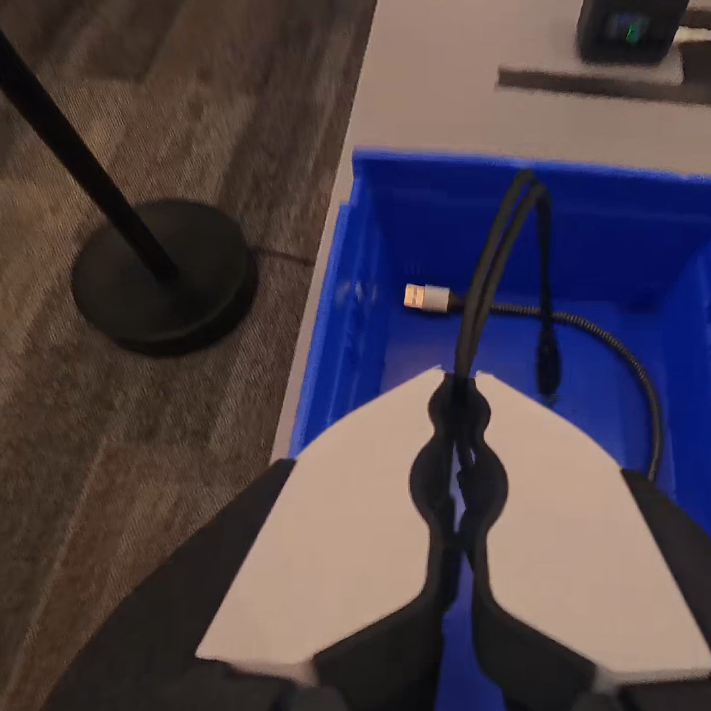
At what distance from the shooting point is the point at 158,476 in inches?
45.37

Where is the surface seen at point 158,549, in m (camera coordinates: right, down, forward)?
(-0.360, 0.381, 1.079)

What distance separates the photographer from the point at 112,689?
0.063 meters

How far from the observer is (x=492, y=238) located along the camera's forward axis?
0.152m

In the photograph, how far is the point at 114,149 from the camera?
5.285 feet

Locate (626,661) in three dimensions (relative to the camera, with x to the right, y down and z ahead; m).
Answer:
(0.032, 0.037, 0.055)

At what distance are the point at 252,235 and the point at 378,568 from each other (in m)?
1.395

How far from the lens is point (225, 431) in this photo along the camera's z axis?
1.177 metres

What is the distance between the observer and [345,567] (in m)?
0.074

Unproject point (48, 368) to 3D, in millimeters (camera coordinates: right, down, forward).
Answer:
(-634, 46, 1317)

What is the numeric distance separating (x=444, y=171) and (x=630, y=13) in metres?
0.272

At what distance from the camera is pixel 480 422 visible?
0.357 ft

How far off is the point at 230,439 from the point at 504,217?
1.070 metres

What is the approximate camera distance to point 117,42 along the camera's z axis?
1816mm

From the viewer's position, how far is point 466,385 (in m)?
0.131
